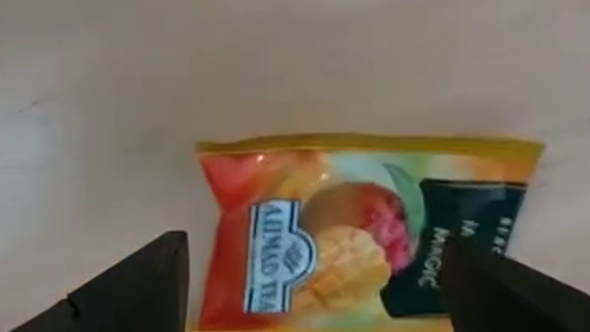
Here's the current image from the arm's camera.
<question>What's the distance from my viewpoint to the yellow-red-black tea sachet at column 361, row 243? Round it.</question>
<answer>approx. 14 cm</answer>
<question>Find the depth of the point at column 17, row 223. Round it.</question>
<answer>approx. 14 cm</answer>
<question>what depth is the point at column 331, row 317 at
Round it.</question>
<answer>approx. 15 cm</answer>
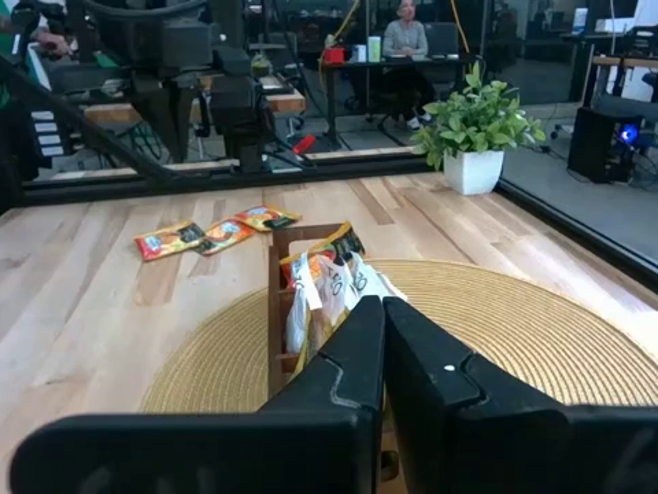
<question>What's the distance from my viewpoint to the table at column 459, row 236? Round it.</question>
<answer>approx. 53 cm</answer>
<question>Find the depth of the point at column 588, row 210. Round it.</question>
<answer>approx. 255 cm</answer>
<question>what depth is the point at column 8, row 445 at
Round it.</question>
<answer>approx. 28 cm</answer>
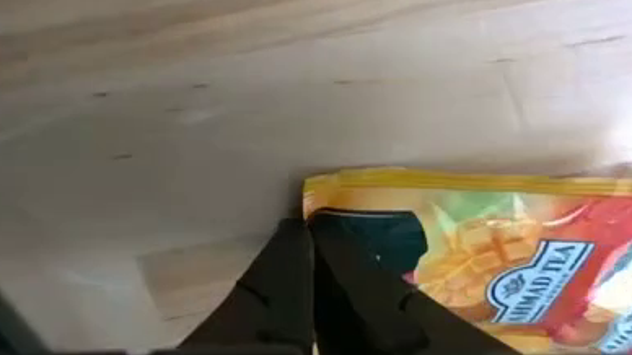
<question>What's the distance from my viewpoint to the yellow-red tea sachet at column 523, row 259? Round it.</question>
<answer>approx. 12 cm</answer>
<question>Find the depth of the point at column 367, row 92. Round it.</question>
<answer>approx. 9 cm</answer>
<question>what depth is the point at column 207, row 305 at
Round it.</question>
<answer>approx. 12 cm</answer>
